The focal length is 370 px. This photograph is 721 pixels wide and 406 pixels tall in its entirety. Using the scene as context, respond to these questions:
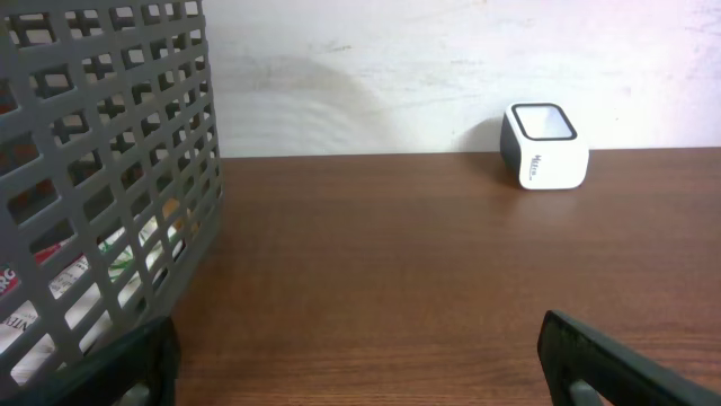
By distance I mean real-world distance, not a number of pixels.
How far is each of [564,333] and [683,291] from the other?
36.3 centimetres

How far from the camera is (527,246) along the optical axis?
1.324 feet

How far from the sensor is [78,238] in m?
0.194

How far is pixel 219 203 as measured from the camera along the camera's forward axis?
42.1cm

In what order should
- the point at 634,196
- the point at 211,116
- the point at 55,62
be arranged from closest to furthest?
1. the point at 55,62
2. the point at 211,116
3. the point at 634,196

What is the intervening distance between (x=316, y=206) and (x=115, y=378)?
0.416 m

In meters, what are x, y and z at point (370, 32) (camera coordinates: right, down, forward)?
(0.012, -0.253, 0.534)

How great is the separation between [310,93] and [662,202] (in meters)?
0.520

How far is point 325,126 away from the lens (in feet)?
2.005

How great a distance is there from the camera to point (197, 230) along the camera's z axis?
361mm

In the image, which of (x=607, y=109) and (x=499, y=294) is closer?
(x=499, y=294)

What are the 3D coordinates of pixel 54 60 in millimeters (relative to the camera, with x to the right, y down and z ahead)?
(-146, -69, 172)

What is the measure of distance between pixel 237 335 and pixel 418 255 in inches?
7.71

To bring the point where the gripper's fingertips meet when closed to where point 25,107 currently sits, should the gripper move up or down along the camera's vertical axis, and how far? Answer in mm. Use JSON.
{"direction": "up", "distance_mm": 76}

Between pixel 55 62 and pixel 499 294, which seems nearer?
pixel 55 62

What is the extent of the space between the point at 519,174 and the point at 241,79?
43.9cm

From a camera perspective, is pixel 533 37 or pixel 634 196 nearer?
pixel 634 196

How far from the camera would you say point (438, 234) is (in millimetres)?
427

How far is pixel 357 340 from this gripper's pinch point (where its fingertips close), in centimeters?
22.2

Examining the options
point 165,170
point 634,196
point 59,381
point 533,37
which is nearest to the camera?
point 59,381

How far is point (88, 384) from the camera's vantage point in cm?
6.5

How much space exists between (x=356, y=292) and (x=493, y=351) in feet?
0.426

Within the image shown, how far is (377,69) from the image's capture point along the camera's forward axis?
560 mm

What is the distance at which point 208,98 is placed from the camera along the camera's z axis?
1.192ft

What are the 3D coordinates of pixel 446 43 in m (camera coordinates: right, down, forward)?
(0.126, -0.239, 0.540)

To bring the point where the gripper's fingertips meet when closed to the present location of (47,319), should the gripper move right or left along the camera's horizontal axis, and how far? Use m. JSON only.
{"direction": "left", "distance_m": 0.152}

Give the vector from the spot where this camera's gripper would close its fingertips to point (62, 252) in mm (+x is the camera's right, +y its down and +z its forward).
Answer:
(-151, -10, 88)
